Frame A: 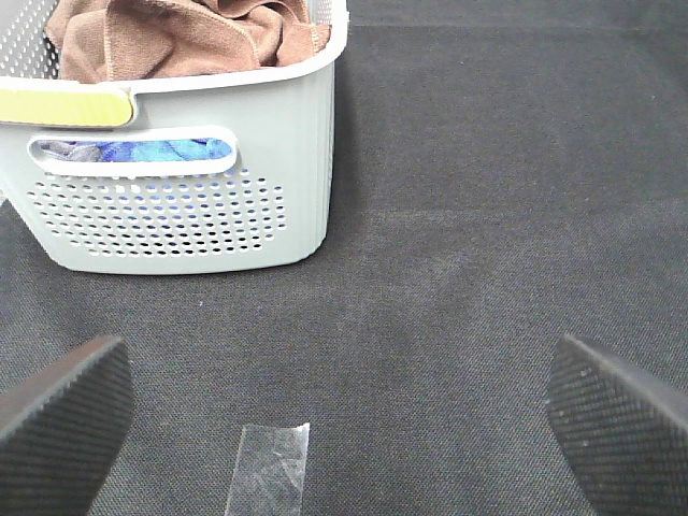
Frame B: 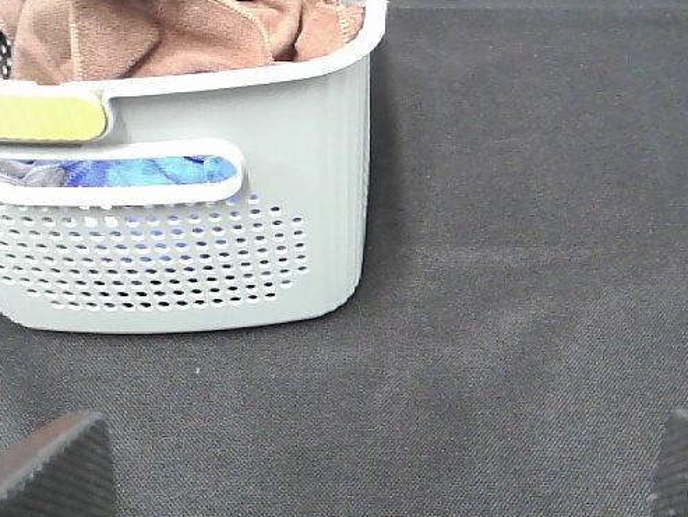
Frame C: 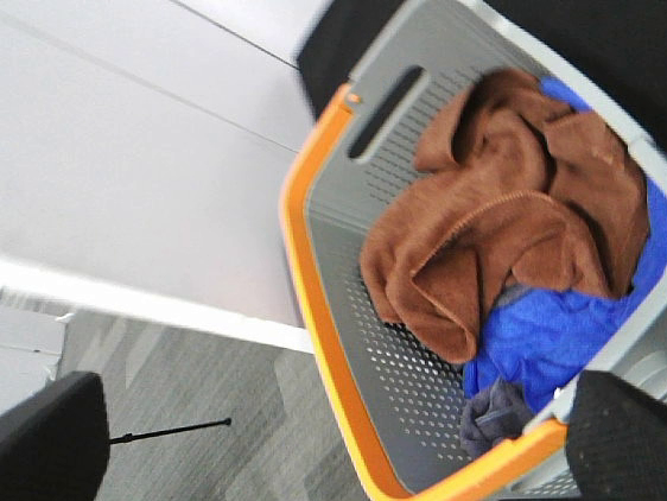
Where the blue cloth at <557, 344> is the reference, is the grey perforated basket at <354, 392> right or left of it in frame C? left
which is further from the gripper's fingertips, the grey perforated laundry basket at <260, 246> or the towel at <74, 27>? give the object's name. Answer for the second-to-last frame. towel
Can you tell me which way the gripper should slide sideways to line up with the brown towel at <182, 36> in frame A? left
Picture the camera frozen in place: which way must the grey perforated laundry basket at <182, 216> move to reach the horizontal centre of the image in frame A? right
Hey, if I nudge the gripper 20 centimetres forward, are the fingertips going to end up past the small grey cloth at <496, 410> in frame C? no
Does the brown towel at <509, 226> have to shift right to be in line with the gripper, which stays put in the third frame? no
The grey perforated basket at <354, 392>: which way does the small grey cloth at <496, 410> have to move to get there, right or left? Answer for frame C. left
